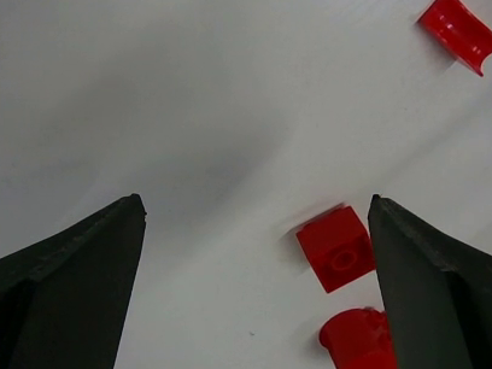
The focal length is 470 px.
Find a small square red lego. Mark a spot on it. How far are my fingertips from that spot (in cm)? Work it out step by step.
Where the fingertips would meet: pixel (254, 206), depth ≈ 14.9 cm
Small square red lego: pixel (334, 240), depth ≈ 22.6 cm
Ahead = object depth − fingertip depth = 22.6 − 14.9 = 7.7 cm
Right of the fingertips ≈ 3.5 cm
Down from the fingertips ≈ 2.6 cm
Total distance = √(ahead² + right² + down²) = √(7.7² + 3.5² + 2.6²) = 8.8 cm
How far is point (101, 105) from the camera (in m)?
0.179
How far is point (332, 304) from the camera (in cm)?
28.6
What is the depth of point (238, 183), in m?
0.217
